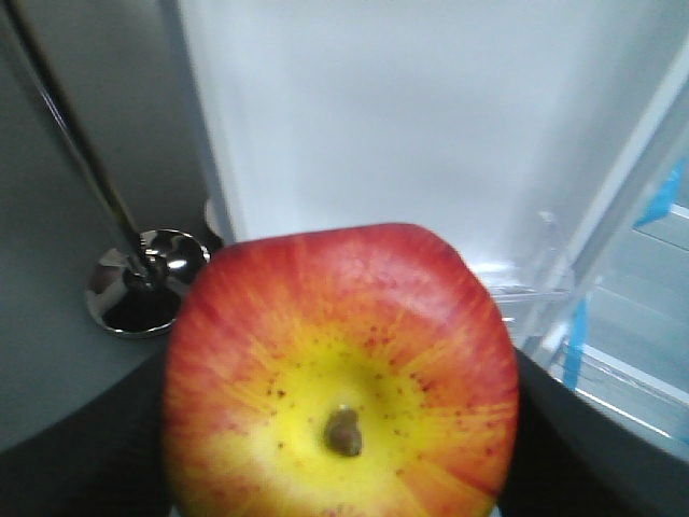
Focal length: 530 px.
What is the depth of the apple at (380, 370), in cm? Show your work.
True size ≈ 5.9 cm
Opposite edges: (167, 370), (517, 370)
Size in the image = 517 − 167 = 350 px
Distance from the camera = focal length × true size ÷ size in the image = 530 × 5.9 ÷ 350 = 8.9 cm
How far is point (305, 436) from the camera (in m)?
0.085
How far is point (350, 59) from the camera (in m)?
0.362
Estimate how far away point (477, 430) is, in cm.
8.0
